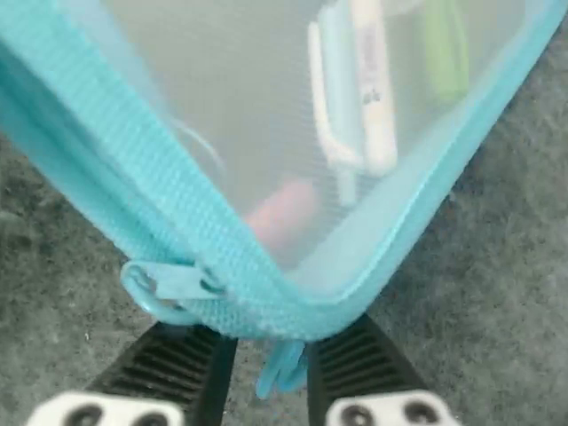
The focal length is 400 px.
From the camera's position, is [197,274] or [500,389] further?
[500,389]

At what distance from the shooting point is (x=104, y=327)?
159 millimetres

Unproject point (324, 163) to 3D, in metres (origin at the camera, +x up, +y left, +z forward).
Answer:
(0.021, -0.013, 0.166)

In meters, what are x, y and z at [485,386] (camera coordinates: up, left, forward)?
(-0.073, -0.082, 0.170)

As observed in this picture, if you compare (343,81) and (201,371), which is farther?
(343,81)

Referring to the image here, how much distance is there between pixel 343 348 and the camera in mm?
95

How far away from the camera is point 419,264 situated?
173mm

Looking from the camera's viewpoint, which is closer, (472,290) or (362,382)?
(362,382)

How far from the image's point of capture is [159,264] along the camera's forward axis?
0.09 meters

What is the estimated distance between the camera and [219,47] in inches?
6.35

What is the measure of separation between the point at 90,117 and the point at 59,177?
0.70 inches

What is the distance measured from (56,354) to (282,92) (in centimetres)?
13.8

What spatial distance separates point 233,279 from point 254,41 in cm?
11.7

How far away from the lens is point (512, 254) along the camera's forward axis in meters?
0.18

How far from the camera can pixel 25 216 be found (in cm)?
15.9

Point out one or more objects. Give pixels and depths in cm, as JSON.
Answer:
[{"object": "zip slider", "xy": [164, 285], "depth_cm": 9.1}, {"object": "stationery", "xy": [357, 98], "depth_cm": 17.4}]

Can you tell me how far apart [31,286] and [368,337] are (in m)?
0.14

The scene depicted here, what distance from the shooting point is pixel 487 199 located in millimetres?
178
